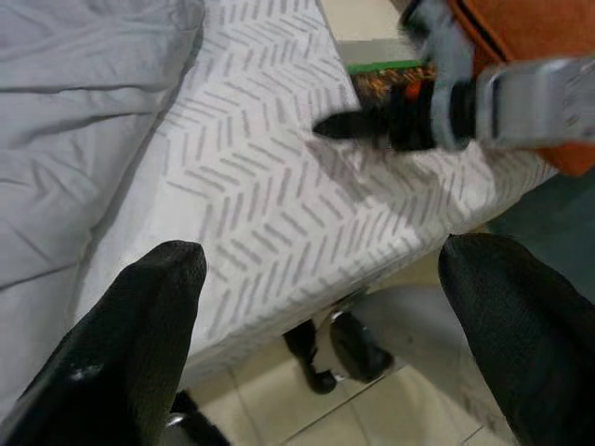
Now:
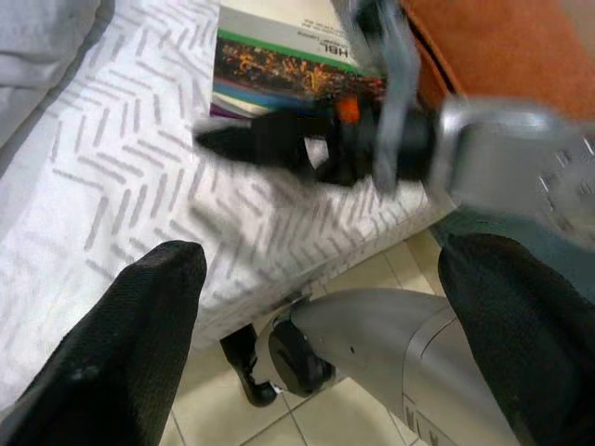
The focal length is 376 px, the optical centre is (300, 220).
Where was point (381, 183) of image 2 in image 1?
moved
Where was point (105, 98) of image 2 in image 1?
[202, 117]
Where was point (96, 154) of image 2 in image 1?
[199, 167]
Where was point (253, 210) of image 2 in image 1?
[335, 213]
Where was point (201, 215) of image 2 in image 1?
[289, 218]
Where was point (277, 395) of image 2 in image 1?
[337, 383]
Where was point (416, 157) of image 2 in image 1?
moved
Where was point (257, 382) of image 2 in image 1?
[317, 371]
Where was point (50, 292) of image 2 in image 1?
hidden
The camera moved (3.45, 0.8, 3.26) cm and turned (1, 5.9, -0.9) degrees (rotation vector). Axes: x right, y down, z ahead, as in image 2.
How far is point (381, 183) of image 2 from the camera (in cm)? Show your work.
In image 1: it moved, so can't triangulate
Estimated depth ~ 21.3 cm
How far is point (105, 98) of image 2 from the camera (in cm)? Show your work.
In image 1: (202, 117)
Lens distortion: small
Without the rotation = (202, 117) rotated by (-1, -5.9, 0.9) degrees = (162, 119)
Shift in x = 162 - 105 = 57 px
Pixels from centre = 162 - 300 = -138 px
Depth = (focal length * move right - pixels from centre * move ahead) / shift = (376 * 3.45 - (-138) * 3.26) / 57 = (1297.2 - (-449.88)) / 57 = 1747.08 / 57 = 30.7 cm
